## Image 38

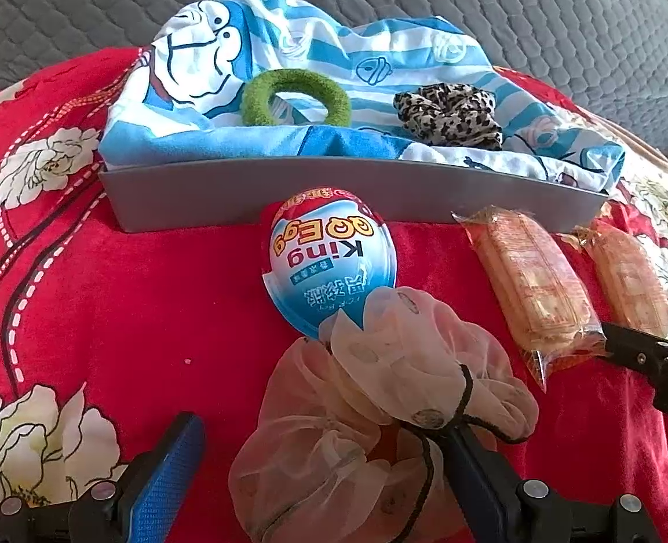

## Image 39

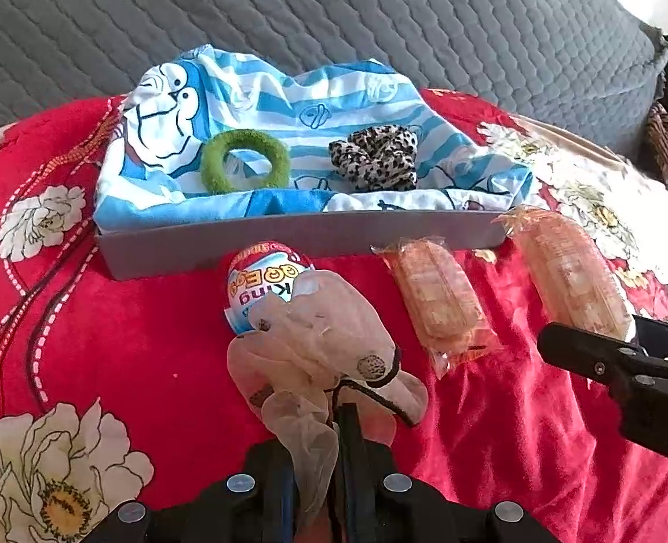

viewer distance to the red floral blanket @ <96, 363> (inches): 6.4
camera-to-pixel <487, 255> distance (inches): 10.4
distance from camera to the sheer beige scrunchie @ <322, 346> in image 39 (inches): 4.2
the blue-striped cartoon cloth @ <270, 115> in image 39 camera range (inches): 14.1
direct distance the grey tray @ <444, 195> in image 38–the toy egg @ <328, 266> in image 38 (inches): 3.6
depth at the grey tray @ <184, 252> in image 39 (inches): 8.2
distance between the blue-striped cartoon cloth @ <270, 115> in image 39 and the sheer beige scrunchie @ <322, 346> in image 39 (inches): 12.7
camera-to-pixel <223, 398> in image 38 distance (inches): 4.5
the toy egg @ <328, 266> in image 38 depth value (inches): 4.6
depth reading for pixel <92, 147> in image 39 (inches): 12.0
